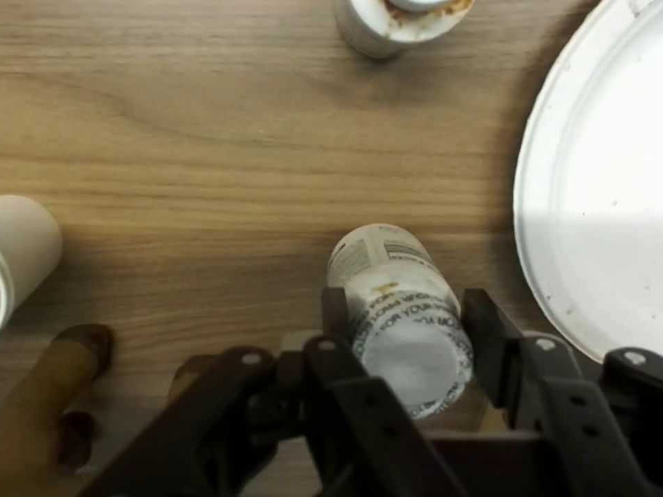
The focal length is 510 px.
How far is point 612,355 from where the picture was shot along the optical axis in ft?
0.405

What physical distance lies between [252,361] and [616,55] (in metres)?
0.201

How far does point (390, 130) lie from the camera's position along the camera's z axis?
23.7 centimetres

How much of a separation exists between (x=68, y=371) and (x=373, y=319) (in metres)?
0.163

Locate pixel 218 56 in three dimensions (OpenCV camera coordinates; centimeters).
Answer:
(-5.1, -8.6, 22.6)

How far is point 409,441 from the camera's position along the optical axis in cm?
8.6

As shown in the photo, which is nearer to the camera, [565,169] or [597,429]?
[597,429]

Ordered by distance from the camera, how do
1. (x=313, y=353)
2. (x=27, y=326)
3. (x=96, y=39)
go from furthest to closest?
(x=27, y=326), (x=96, y=39), (x=313, y=353)

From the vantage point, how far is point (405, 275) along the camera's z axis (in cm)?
16.8

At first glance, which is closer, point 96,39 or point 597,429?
point 597,429

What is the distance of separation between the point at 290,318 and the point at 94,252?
0.105 meters

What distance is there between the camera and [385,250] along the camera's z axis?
0.625 ft

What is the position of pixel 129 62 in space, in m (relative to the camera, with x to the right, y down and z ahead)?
(-0.091, -0.084, 0.226)

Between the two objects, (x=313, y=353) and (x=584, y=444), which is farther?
(x=313, y=353)

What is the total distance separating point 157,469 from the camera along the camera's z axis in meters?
0.084

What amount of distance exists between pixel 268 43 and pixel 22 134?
0.124 meters

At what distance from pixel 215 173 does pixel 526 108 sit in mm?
147

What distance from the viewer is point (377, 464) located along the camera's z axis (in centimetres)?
7.9

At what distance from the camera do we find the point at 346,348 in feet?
0.410

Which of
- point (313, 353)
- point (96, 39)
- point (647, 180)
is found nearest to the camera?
point (313, 353)

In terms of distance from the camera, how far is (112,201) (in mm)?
246

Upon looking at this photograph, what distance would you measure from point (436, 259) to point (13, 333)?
22.8 cm

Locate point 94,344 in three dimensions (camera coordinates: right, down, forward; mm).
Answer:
(-120, 49, 253)
